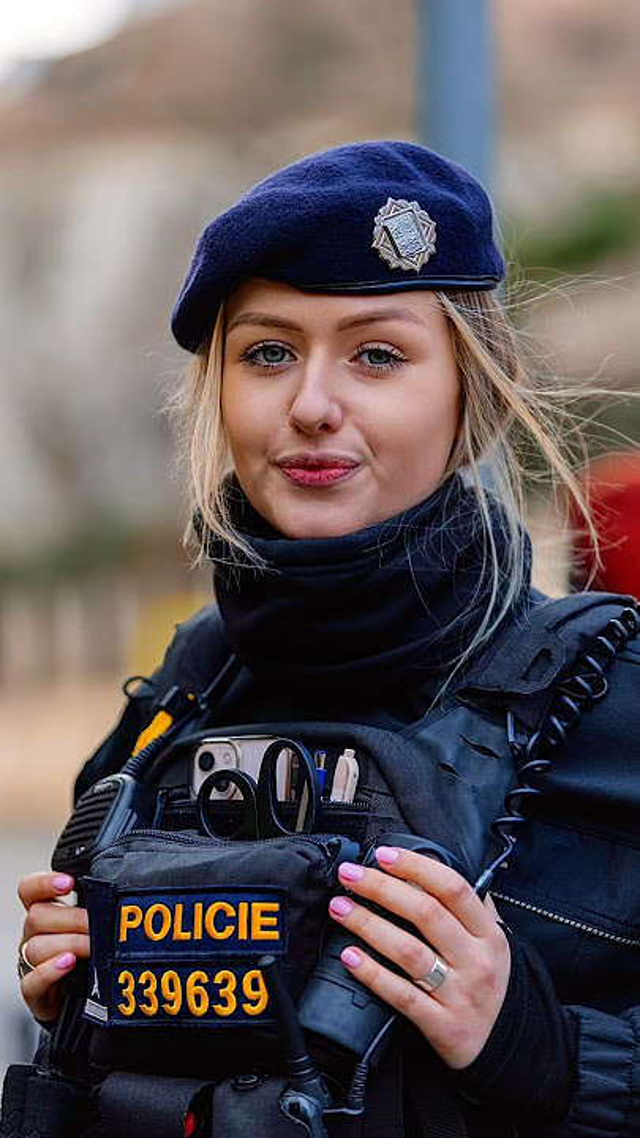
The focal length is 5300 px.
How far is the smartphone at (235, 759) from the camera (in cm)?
298.1
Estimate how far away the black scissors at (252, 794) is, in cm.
291.7
